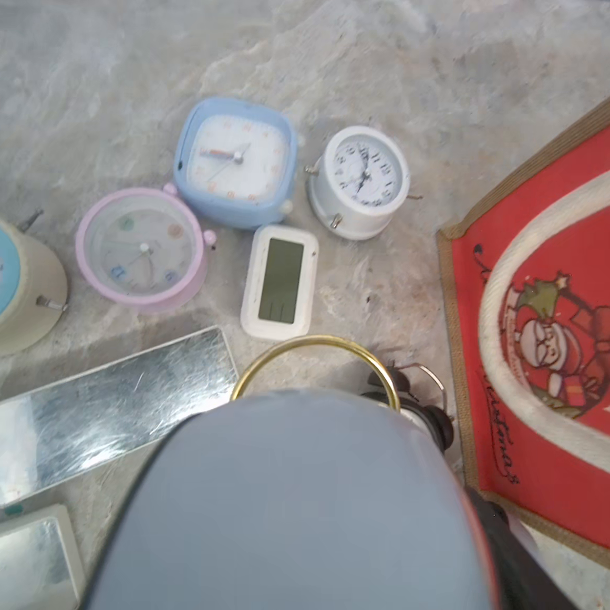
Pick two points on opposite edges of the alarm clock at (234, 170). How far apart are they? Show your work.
Actual size ≈ 9.8 cm
Edges: (230, 226), (240, 101)
Apparent size = √((240 − 230)² + (226 − 101)²) = 125 px
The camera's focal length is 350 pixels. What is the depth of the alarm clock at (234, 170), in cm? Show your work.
Distance = focal length × actual size / apparent size = 350 × 9.8 / 125 = 27.4 cm
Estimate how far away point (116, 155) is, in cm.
29.4
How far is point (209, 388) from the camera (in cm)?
26.0
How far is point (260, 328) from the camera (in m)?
0.272
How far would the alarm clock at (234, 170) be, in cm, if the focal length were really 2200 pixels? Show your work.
Distance = focal length × actual size / apparent size = 2200 × 9.8 / 125 = 172.5 cm
